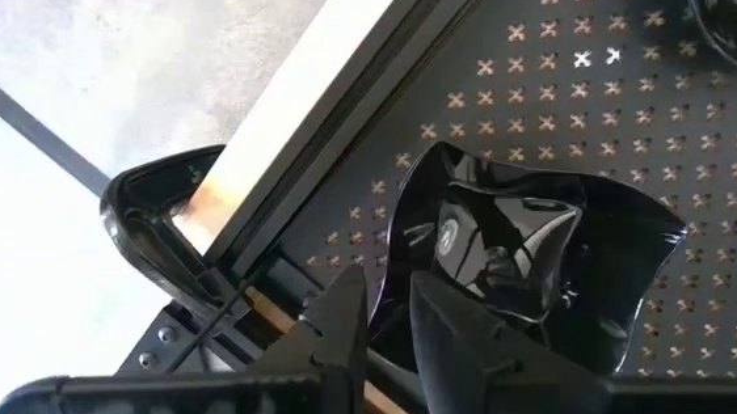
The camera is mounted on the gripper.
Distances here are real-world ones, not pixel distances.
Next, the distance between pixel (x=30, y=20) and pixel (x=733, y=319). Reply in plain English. That's roughly 58.0 inches.
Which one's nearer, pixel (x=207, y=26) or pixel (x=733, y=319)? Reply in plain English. Pixel (x=733, y=319), by the look of it.
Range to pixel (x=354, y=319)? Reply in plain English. 3.0 inches or so.
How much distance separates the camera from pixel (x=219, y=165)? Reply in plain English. About 7.4 inches from the camera.
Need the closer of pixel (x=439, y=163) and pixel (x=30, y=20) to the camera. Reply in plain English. pixel (x=439, y=163)
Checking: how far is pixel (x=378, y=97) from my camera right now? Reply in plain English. It's 6.1 inches away.
